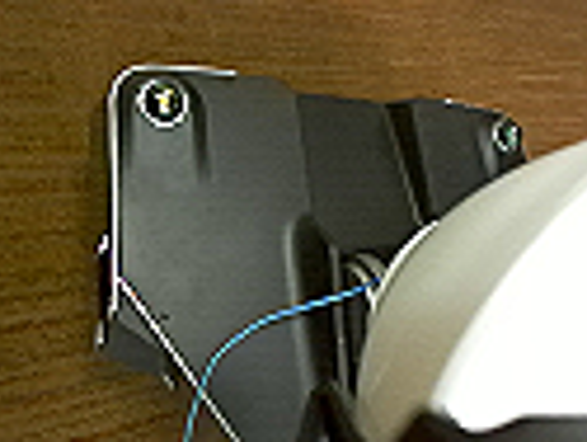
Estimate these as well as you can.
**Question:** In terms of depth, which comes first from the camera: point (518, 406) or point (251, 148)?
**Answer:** point (518, 406)

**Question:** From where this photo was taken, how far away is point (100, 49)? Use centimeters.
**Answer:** 63.5 centimetres

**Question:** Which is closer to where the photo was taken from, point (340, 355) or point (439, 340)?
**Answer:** point (439, 340)

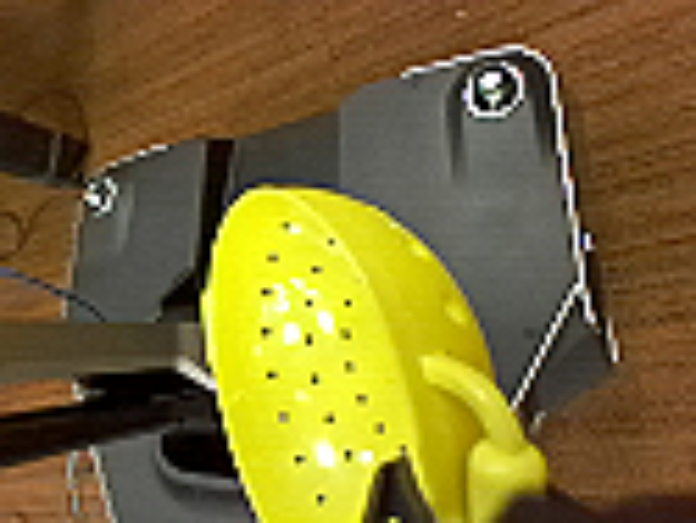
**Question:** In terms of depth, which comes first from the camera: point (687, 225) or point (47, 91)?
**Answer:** point (687, 225)

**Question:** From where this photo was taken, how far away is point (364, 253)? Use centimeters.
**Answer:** 15.6 centimetres

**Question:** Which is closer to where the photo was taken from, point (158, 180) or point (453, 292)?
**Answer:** point (453, 292)

